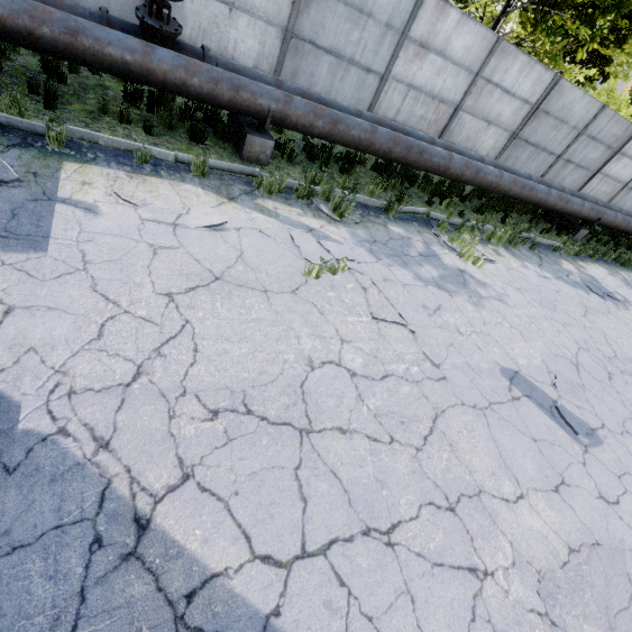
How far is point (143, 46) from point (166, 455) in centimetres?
605

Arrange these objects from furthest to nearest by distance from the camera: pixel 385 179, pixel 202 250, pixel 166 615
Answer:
1. pixel 385 179
2. pixel 202 250
3. pixel 166 615

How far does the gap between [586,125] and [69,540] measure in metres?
18.1

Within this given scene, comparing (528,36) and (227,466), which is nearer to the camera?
(227,466)

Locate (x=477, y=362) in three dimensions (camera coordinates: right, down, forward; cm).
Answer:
(237, 69, 534)

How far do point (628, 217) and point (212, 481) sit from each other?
1761 centimetres

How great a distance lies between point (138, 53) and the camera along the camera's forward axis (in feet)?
18.0

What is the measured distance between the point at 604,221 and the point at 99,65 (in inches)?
617

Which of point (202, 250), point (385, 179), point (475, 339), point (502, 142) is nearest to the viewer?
point (202, 250)

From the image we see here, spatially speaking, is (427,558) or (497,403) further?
(497,403)

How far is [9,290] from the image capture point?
10.3ft

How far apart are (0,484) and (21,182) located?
366 centimetres

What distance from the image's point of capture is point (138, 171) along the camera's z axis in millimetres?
5395

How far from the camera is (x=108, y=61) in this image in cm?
538

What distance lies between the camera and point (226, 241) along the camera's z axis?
4989mm

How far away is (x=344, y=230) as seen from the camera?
6.71 m

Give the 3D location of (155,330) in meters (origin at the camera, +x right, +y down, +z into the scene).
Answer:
(-1.58, 0.15, 3.47)

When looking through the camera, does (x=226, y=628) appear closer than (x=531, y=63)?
Yes

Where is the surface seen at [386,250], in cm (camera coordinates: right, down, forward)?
(131, -120, 681)

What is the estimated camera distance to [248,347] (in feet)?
12.4

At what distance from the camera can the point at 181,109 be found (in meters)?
7.12

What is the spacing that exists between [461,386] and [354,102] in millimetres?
8750

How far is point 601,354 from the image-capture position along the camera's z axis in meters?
7.31
